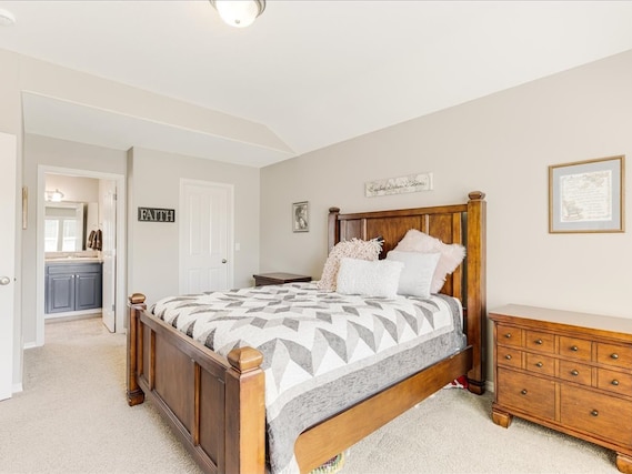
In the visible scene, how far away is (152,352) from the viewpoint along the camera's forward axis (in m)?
2.15

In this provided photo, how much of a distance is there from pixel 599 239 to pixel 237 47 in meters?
2.92

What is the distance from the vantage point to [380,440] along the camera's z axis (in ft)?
6.71

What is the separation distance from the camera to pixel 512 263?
2.68 m

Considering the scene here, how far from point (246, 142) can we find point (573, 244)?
331cm

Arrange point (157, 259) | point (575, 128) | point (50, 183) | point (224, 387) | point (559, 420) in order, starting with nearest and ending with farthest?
point (224, 387) < point (559, 420) < point (575, 128) < point (157, 259) < point (50, 183)

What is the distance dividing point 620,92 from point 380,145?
1.87 m

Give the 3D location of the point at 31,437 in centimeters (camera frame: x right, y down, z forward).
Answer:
(-176, 124, 197)

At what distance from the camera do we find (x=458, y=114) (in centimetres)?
299

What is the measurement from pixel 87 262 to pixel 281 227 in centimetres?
332

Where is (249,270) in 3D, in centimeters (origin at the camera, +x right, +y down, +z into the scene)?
(-106, 52, 516)

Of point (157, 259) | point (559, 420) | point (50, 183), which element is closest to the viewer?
point (559, 420)

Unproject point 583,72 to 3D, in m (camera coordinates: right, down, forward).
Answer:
(1.85, -1.14, 2.37)

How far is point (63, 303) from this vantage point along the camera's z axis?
5055mm

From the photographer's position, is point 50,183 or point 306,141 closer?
point 306,141

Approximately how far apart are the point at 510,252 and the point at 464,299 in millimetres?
522

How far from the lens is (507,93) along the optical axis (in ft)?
8.88

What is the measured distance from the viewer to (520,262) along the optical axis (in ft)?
8.67

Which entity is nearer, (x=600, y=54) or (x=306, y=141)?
(x=600, y=54)

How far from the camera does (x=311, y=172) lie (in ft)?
14.5

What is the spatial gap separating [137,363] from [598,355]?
2944 millimetres

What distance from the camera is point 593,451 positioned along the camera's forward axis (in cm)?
199

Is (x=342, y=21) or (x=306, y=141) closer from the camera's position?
(x=342, y=21)
